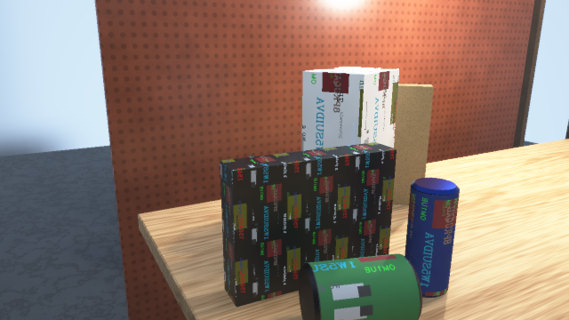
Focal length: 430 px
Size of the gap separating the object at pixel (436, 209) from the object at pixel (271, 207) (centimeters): 3.4
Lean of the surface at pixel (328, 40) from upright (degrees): 0
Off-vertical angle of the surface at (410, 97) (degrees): 0
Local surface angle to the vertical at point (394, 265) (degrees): 75
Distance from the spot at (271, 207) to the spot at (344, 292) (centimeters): 12.2
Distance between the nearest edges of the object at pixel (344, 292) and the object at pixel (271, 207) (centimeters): 3.6
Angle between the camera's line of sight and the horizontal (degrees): 15
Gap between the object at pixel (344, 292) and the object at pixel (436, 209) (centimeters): 3.1
